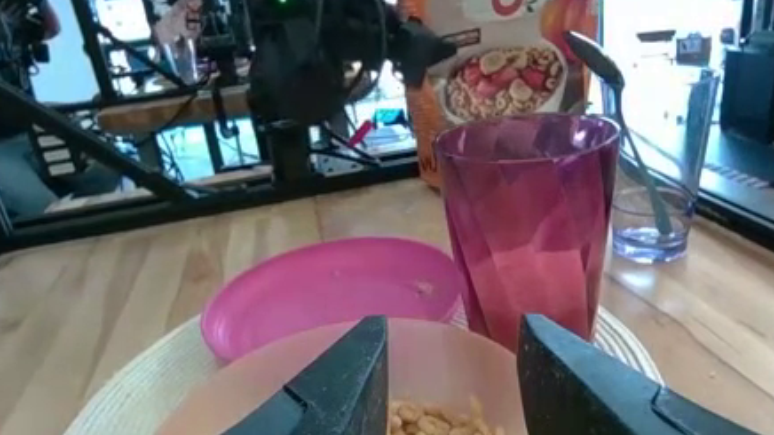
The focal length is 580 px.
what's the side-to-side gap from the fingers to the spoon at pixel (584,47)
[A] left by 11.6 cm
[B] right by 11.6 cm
B
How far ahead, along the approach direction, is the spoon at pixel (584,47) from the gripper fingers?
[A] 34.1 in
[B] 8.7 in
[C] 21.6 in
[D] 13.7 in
D
